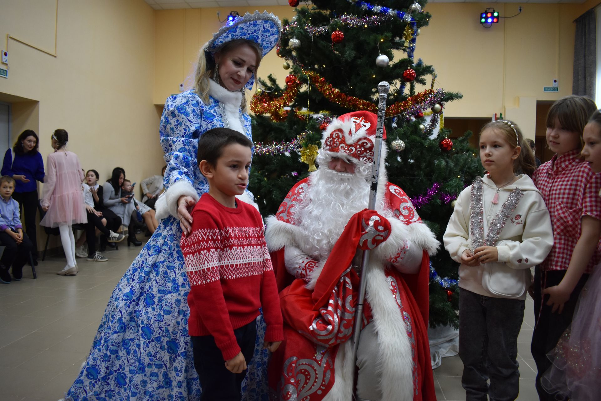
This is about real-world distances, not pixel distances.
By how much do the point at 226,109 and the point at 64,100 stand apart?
5.97 metres

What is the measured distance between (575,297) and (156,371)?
183cm

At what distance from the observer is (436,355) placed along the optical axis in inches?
114

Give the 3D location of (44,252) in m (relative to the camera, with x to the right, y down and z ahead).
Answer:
(-3.77, 0.77, 6.03)

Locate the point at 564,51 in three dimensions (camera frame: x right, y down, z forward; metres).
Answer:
(5.67, -3.20, 8.80)

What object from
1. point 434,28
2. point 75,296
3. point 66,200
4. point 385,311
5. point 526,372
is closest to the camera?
point 385,311

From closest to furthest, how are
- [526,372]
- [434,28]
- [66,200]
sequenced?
[526,372] < [66,200] < [434,28]

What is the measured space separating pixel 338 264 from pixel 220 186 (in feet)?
2.07

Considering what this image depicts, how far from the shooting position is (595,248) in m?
1.72

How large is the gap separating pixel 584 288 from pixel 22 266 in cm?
553

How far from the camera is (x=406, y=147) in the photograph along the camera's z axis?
2.85m

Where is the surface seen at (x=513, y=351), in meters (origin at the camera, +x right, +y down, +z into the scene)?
(0.96, 0.68, 1.85)

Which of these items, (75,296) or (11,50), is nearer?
(75,296)

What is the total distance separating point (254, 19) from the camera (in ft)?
6.29

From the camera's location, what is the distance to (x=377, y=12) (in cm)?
296

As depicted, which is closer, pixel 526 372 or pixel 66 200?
pixel 526 372

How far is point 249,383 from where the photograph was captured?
190 centimetres

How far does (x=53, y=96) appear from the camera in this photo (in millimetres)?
6445

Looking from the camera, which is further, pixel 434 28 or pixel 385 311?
pixel 434 28

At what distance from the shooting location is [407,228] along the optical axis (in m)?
1.87

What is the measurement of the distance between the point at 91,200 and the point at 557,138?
665cm

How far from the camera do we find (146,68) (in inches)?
374

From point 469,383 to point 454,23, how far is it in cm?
887
